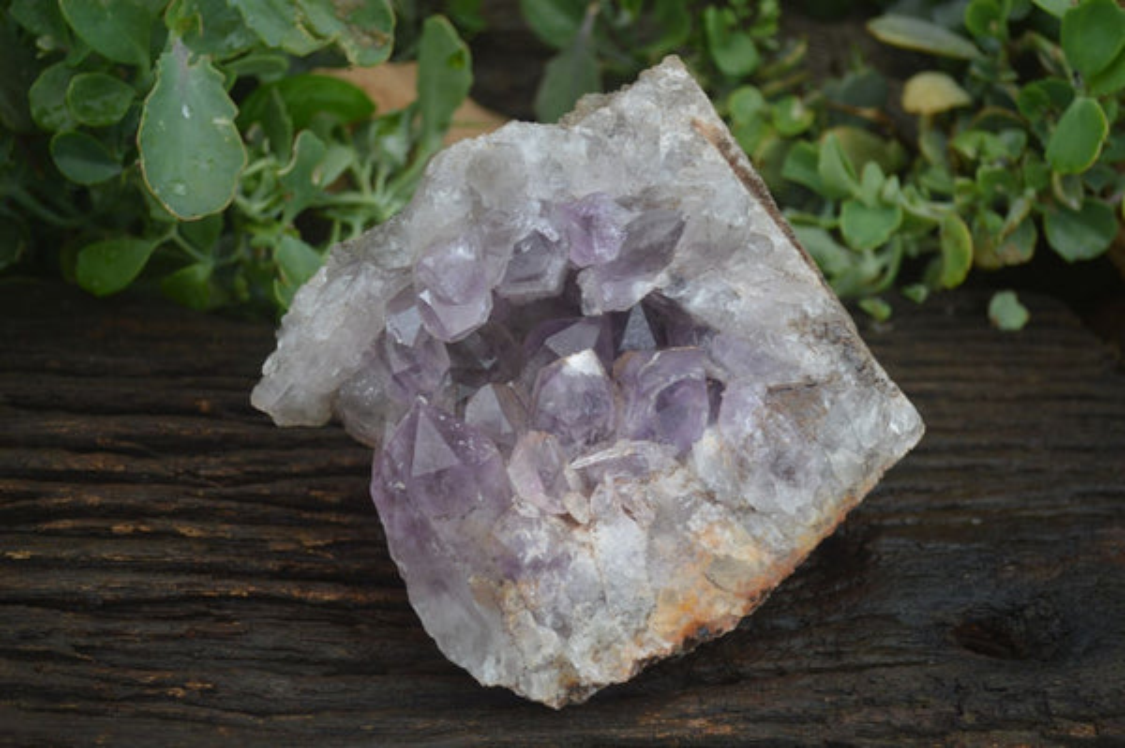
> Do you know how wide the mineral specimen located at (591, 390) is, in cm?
about 13.4 centimetres
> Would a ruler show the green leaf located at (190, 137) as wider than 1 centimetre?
yes
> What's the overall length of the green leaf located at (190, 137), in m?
about 0.043 metres
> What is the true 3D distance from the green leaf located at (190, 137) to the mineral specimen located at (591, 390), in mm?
about 120 millimetres
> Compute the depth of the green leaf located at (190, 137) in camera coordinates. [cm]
about 52.3 centimetres
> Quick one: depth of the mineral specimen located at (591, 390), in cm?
about 49.0 centimetres
